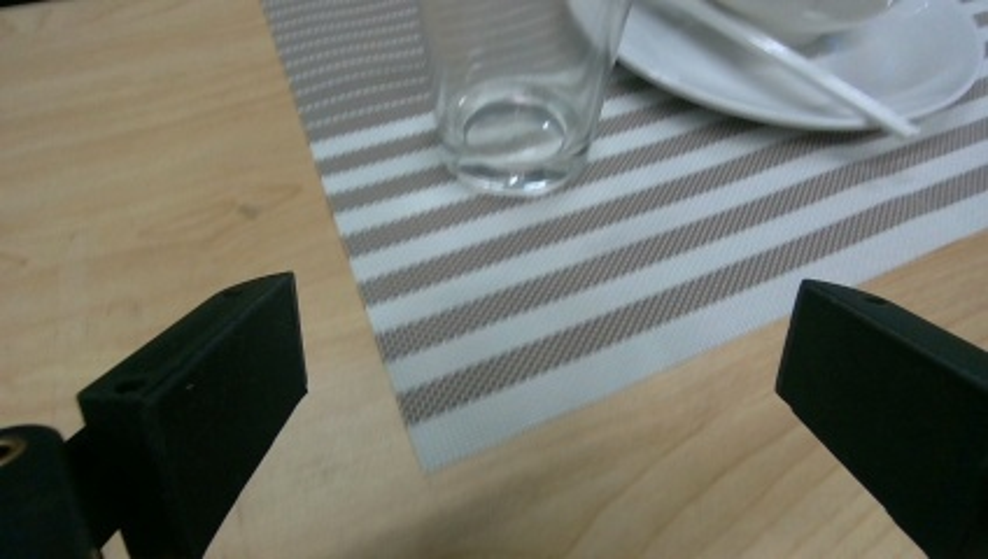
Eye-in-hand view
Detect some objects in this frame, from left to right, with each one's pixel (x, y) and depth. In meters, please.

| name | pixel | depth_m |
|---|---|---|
| clear drinking glass | [518, 85] | 0.163 |
| striped placemat | [688, 229] | 0.196 |
| white stick utensil | [788, 61] | 0.223 |
| white plate | [916, 59] | 0.245 |

